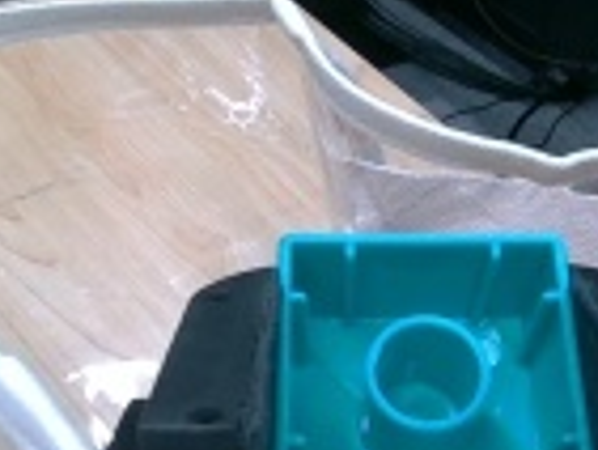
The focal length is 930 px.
Q1. How much distance separates the camera from the teal square plastic block at (426, 375) in centimetres?
A1. about 10cm

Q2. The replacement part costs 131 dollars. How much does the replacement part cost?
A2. 131 dollars.

Q3. Is the spot at (434, 265) or the spot at (553, 2) the nearer one?
A3. the spot at (434, 265)

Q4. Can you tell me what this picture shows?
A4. It shows a teal, open-topped plastic piece with a round tube inside, next to black parts, above a wood-grained surface covered by clear plastic with a white edge.

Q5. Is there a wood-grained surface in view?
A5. Yes, there is.

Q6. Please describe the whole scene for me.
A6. A teal, hollow plastic piece sits at the bottom of the view, with black parts on either side of it. Behind it is a light wood-grained surface seen through shiny clear plastic with a white edge. Dark cables are visible in the upper right corner.

Q7. Give the depth of the spot at (91, 333) relative to the camera. [centimetres]
A7. about 39cm

